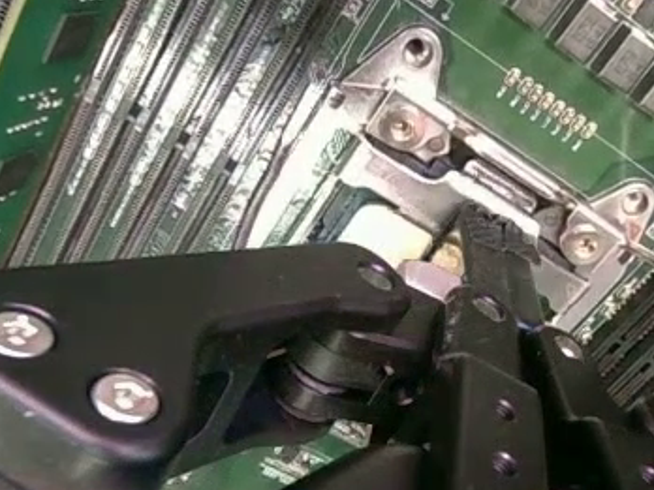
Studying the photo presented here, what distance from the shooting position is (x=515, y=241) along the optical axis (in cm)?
14.9

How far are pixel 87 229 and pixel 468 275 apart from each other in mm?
84

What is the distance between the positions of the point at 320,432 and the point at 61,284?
0.144 ft

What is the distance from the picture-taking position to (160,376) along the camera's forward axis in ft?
0.248

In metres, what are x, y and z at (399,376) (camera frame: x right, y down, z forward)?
(0.011, 0.020, 0.112)

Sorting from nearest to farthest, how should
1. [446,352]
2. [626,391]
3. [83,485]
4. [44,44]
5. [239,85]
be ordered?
[83,485]
[446,352]
[44,44]
[239,85]
[626,391]

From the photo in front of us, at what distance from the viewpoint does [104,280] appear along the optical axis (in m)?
0.086

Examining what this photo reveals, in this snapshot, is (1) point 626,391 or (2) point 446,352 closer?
(2) point 446,352

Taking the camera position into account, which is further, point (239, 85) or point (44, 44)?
point (239, 85)

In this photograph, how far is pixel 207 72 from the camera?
0.149m

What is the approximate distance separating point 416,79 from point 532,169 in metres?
0.030

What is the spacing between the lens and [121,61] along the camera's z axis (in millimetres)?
149

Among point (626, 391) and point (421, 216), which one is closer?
point (421, 216)

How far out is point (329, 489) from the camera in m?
0.075

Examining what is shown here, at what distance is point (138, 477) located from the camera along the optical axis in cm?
6.8

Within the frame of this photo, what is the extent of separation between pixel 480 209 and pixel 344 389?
58mm

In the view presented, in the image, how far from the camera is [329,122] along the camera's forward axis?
0.151m

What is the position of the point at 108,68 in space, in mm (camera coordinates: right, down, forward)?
(-40, -33, 149)

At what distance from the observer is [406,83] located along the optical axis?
0.474ft

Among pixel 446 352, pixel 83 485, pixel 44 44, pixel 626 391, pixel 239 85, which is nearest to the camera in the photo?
pixel 83 485

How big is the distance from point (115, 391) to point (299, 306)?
1.26 inches

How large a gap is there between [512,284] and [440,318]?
0.022m

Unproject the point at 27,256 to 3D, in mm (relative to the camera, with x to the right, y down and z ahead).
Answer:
(-64, 3, 171)
